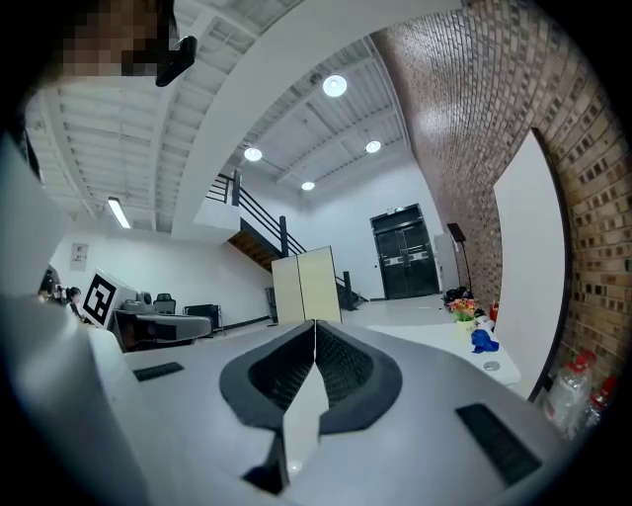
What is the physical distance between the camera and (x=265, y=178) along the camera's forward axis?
5.90 meters

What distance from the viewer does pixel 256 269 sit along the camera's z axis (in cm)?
487.0

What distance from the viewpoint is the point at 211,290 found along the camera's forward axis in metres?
3.55

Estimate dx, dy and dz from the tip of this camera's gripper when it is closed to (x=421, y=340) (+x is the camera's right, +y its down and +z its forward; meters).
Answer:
(0.582, 0.445, 0.533)

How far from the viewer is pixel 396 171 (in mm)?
5160

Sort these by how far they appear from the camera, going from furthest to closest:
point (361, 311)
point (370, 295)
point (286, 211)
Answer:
point (286, 211) > point (370, 295) > point (361, 311)

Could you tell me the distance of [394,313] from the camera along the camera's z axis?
338.7 cm

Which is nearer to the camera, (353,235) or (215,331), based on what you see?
(215,331)

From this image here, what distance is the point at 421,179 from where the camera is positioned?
4.60 meters

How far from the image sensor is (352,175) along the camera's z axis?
20.289 feet

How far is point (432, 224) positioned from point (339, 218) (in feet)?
12.26

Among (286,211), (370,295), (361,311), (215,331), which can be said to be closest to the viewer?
(215,331)

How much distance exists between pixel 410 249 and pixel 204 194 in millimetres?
5934

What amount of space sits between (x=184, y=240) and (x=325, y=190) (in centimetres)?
621.8

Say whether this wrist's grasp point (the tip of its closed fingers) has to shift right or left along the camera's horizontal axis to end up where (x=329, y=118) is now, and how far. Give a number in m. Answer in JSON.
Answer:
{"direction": "right", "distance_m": 0.439}

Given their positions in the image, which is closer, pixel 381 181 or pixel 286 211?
pixel 381 181

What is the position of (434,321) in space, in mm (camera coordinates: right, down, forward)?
(2268, 1388, 2252)

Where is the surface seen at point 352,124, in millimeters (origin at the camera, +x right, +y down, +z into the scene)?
(1244, -4341, 4168)

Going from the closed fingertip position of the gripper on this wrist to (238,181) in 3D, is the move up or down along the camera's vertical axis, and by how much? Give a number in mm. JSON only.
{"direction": "up", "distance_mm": 1882}

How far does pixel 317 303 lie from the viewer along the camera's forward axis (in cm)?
301.0

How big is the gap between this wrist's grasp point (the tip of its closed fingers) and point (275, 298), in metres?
5.23

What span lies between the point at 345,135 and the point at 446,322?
5857 mm

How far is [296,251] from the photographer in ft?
17.43

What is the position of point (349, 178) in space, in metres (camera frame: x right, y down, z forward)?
(1.525, -3.289, 6.399)

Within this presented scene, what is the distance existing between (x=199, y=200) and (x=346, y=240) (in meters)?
5.39

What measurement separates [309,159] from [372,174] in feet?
8.96

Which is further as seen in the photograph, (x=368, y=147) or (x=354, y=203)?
(x=354, y=203)
